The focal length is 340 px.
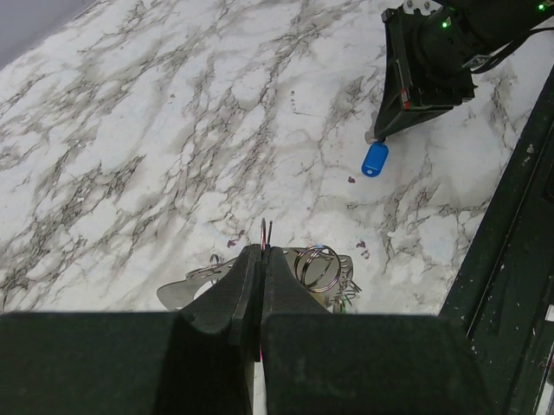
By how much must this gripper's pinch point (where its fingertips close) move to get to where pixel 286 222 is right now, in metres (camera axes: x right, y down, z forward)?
(0.014, -0.007, 0.220)

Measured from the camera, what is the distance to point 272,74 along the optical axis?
1.569ft

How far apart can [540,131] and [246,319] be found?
470mm

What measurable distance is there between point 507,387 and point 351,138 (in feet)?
0.96

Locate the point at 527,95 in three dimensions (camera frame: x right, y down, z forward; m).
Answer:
(0.316, -0.148, 0.428)

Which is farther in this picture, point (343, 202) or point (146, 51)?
point (146, 51)

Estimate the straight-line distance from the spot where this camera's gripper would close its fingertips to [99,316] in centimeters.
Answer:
11.6

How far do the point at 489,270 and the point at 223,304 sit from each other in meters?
0.33

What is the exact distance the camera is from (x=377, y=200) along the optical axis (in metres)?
0.37

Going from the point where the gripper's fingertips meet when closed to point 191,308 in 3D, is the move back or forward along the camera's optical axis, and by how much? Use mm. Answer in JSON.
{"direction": "back", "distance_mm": 66}

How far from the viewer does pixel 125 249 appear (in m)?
0.37

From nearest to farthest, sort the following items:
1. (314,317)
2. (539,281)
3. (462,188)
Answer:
1. (314,317)
2. (539,281)
3. (462,188)

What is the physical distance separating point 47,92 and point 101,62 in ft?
0.30

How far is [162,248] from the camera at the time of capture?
1.198ft

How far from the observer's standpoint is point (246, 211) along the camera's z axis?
0.38m

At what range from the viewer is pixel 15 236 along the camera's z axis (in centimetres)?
38.6

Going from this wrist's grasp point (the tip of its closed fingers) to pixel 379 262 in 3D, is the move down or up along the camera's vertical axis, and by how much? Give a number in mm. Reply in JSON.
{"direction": "down", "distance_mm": 32}

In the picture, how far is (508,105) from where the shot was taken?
0.42 meters

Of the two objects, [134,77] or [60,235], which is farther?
[134,77]

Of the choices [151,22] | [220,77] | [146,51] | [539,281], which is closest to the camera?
[539,281]

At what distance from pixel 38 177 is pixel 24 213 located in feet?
0.17

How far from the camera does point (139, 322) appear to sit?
0.03 m

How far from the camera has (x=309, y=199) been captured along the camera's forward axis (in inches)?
14.97

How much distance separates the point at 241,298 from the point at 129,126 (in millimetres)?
432

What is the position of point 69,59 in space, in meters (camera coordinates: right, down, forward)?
(-0.332, -0.241, 0.530)

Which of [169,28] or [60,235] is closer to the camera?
[60,235]

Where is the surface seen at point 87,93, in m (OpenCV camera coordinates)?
(-0.280, -0.172, 0.489)
